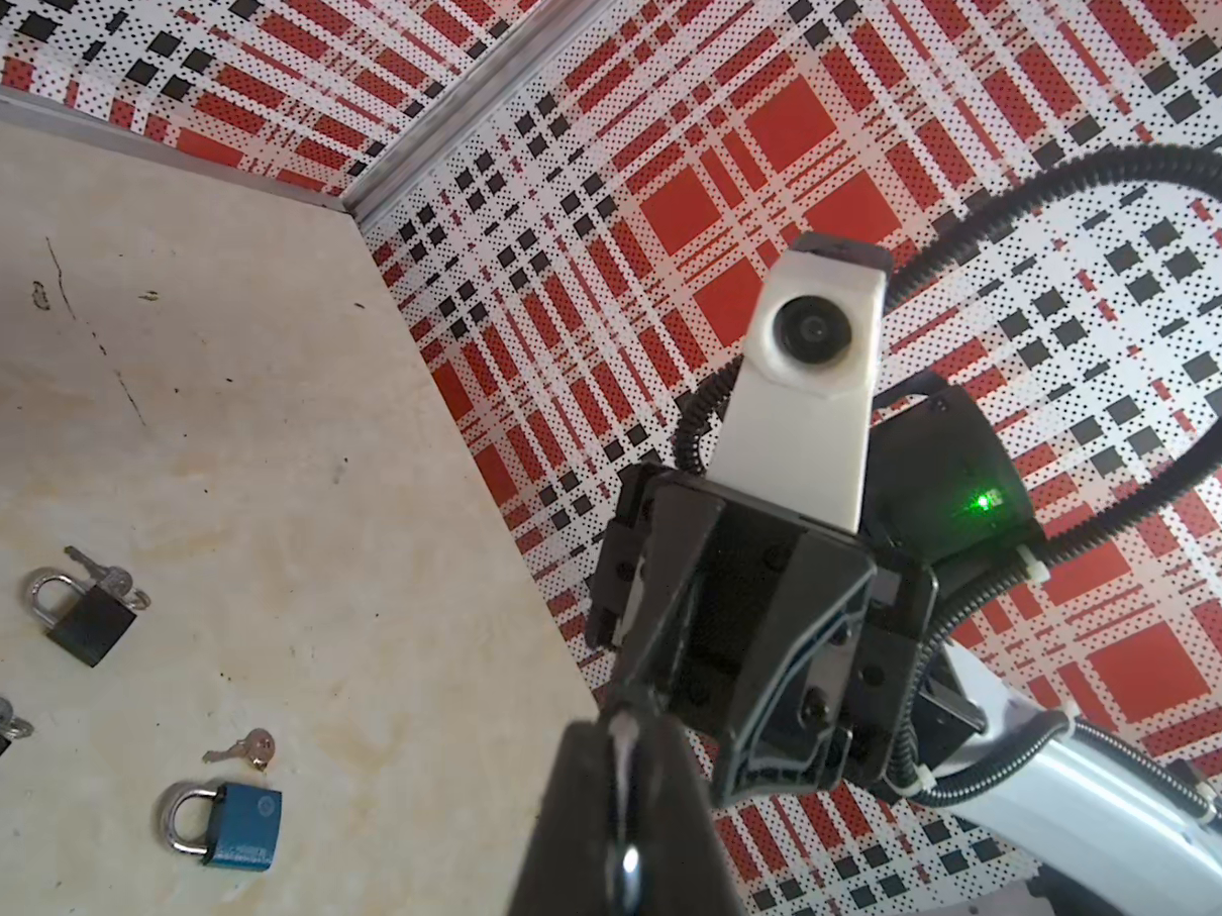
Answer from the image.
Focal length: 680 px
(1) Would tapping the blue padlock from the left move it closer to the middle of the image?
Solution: Yes
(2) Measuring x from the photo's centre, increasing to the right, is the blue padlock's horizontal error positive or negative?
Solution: Negative
